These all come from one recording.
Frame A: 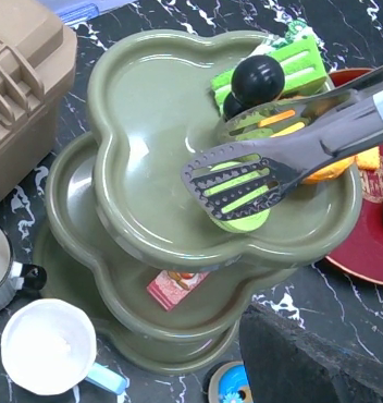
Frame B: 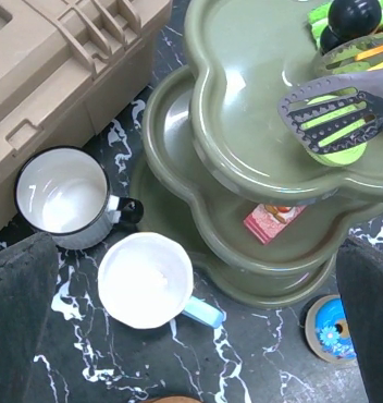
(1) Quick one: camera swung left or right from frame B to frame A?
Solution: Right.
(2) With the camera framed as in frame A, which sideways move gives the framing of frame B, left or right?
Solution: Left.
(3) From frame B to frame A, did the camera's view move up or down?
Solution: Up.
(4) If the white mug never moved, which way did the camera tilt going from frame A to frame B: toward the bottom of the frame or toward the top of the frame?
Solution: Toward the bottom of the frame.
